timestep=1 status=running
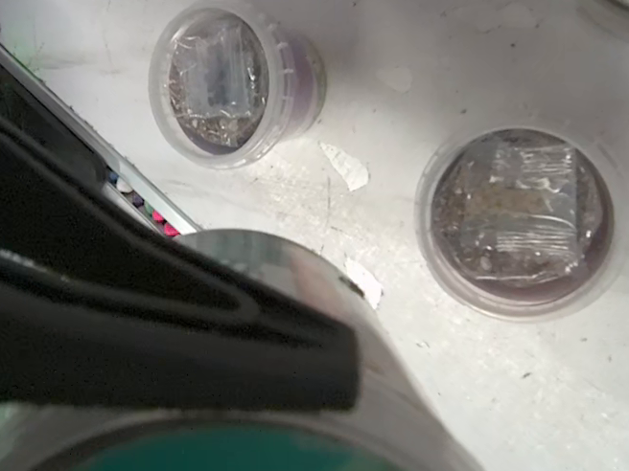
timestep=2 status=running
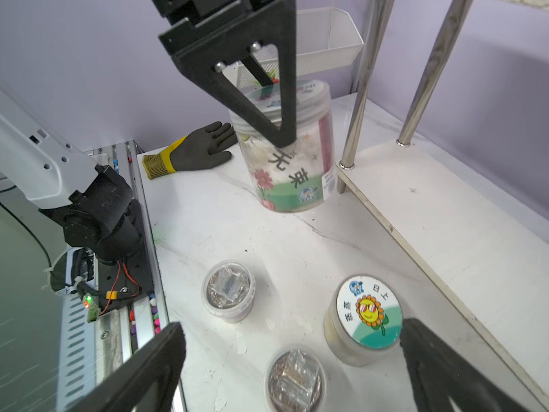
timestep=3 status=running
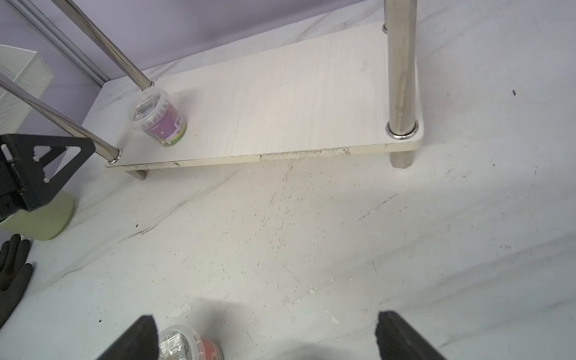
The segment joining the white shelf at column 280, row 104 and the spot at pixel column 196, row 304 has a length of 0.277 m.
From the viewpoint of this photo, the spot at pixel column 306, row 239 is 0.349 m away.
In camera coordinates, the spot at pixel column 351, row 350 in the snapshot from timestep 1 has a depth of 0.082 m.
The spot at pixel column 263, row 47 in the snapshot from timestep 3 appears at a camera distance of 0.573 m.
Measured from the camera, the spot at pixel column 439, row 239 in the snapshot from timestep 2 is 0.341 m away.
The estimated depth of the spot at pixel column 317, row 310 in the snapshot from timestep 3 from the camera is 0.307 m.
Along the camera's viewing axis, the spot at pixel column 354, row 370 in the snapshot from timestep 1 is 0.079 m out.
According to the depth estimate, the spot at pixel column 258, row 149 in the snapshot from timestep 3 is 0.356 m from the camera.
